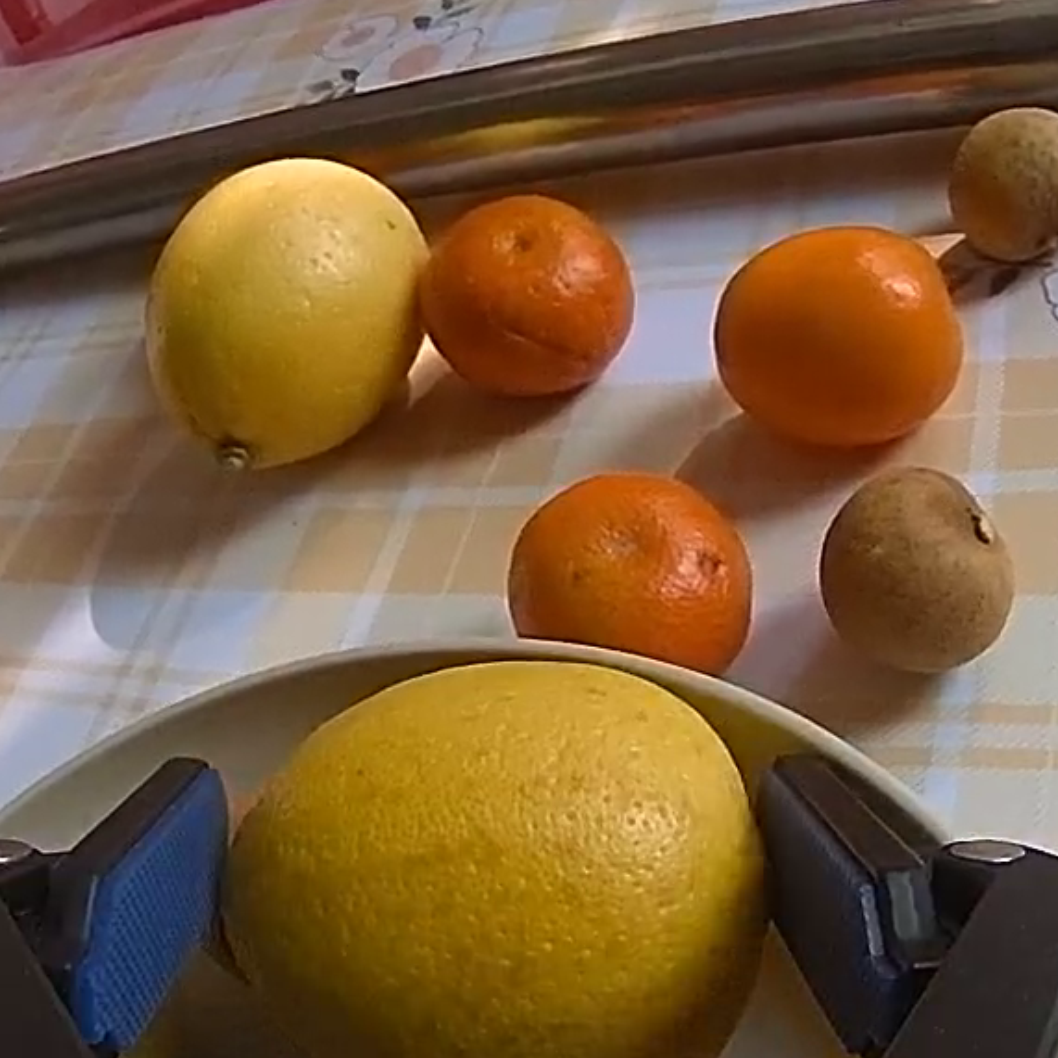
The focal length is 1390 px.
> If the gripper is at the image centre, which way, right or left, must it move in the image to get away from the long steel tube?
Left.
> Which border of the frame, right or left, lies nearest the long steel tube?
Right.
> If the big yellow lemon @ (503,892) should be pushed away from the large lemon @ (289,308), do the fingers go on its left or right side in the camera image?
Left.
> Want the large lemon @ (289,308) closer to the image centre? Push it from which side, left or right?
Left.
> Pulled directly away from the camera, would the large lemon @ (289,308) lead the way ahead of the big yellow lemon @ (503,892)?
Yes.
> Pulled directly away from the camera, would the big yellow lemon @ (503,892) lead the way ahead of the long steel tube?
No.
